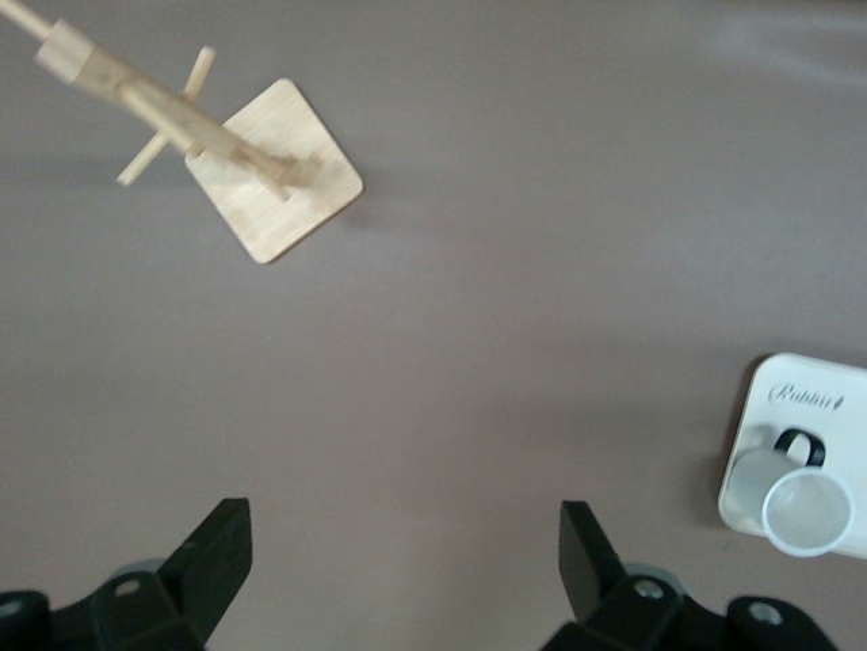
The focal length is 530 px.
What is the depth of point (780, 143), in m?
0.600
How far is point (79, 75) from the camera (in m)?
0.298
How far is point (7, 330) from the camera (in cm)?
66.2
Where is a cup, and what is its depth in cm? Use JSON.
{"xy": [802, 505], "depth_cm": 60.7}
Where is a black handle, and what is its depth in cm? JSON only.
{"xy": [817, 448], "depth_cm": 56.5}
